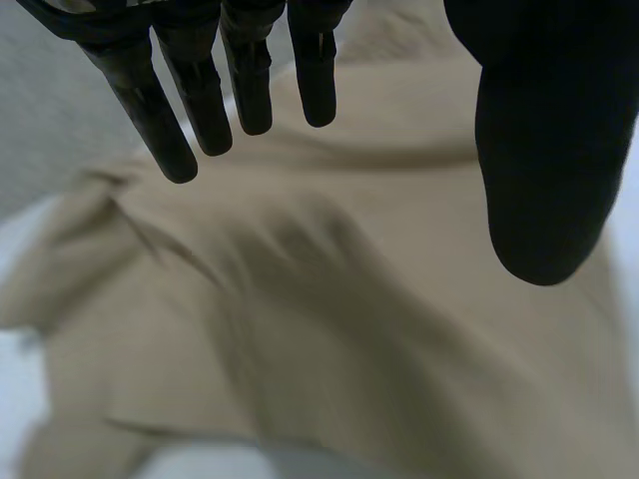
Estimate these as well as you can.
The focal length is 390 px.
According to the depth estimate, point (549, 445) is 32.1 centimetres from the camera.
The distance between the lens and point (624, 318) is 36.6 centimetres.
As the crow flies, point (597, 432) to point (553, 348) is 7.5 centimetres.
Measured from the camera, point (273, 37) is 75.5 centimetres away.
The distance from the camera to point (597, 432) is 31.1 centimetres.
